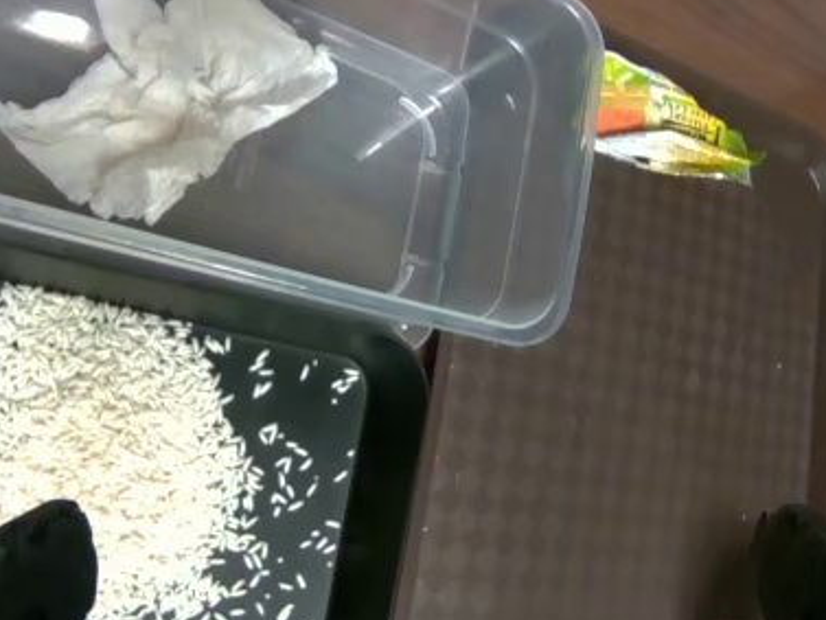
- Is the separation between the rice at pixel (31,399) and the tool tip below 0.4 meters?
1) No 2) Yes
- 2
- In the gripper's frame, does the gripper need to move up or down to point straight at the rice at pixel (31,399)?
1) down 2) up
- 1
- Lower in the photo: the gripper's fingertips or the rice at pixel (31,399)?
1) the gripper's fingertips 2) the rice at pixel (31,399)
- 1
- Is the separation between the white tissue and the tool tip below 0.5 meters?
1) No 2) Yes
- 2
